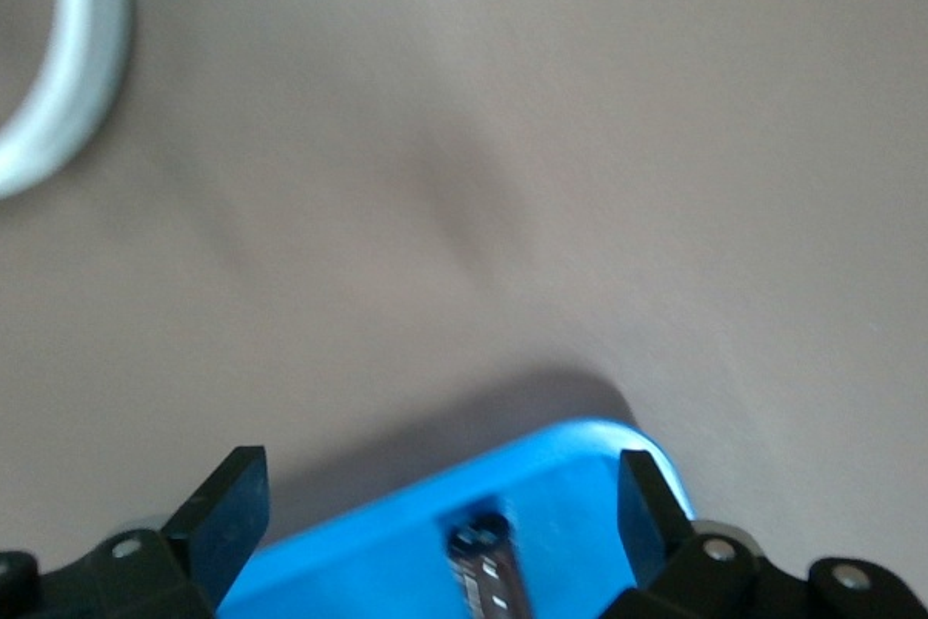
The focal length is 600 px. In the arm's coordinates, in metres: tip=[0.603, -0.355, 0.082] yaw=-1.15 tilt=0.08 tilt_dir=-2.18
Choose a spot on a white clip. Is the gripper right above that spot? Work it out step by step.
White clip: at (63, 110)
Where the gripper would land: (447, 371)
Error right in the picture ≈ -0.133 m
Error up in the picture ≈ 0.109 m
Picture right, in the arm's axes = (cos(yaw), sin(yaw)) = (cos(-1.15), sin(-1.15)) = (0.408, -0.913)
Picture up, in the arm's axes = (-sin(yaw), cos(yaw)) = (0.913, 0.408)
Move = error right × picture right + error up × picture up = -0.133 × (0.408, -0.913) + 0.109 × (0.913, 0.408) = (0.045, 0.166) m
New position = tip + move = (0.603, -0.355) + (0.045, 0.166) = (0.648, -0.189) m
Length of the move = √(0.045² + 0.166²) = 0.172 m
Lined up (within 0.02 m)? 0.172 ≥ 0.02, so no
